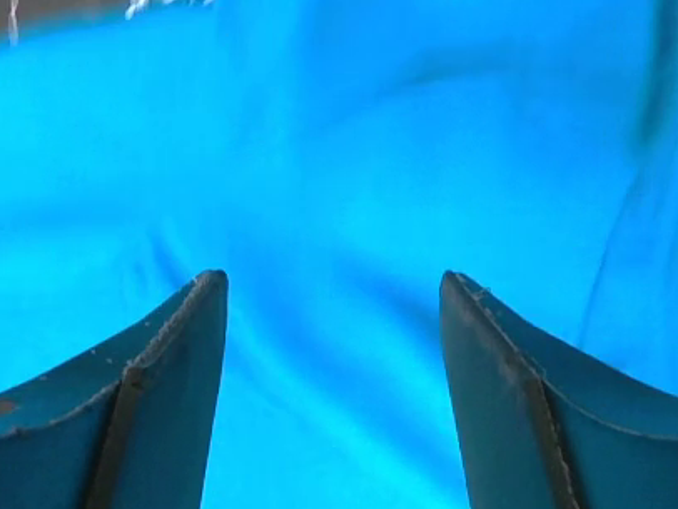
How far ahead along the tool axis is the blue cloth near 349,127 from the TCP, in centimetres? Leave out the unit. 7.6
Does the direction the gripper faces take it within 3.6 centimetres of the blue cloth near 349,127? yes
